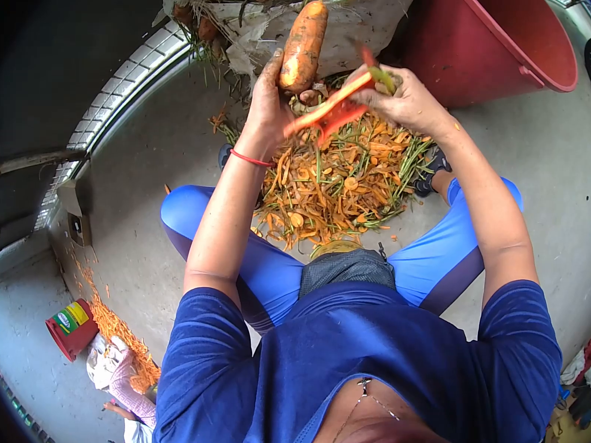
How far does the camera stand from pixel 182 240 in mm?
330

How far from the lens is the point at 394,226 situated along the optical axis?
80.2 cm

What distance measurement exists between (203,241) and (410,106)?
30.2 cm

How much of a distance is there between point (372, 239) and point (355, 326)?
0.63 metres

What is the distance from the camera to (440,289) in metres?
0.35

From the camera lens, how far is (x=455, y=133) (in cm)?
20.7

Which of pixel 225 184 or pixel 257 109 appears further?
pixel 225 184

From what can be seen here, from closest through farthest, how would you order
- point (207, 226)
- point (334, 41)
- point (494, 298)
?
point (494, 298)
point (207, 226)
point (334, 41)

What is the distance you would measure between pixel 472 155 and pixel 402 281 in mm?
291

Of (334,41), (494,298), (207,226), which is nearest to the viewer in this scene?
(494,298)

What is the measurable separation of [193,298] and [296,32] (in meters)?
0.35

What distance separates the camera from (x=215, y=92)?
753 mm

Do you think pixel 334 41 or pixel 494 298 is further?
pixel 334 41

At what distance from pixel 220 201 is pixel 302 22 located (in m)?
0.26

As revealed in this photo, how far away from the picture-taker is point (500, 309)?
0.16 m

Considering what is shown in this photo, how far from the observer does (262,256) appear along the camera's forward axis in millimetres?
438

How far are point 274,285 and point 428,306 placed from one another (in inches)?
12.04

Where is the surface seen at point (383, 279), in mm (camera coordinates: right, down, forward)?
(167, 112, 406)

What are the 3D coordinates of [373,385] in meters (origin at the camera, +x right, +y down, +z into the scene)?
(0.066, 0.145, 0.155)

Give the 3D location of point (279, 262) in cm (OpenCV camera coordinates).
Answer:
(-3.3, 8.3, 45.7)

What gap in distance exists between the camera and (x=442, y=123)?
205 millimetres

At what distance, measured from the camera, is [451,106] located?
0.61 m

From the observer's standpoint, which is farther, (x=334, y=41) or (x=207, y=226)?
(x=334, y=41)
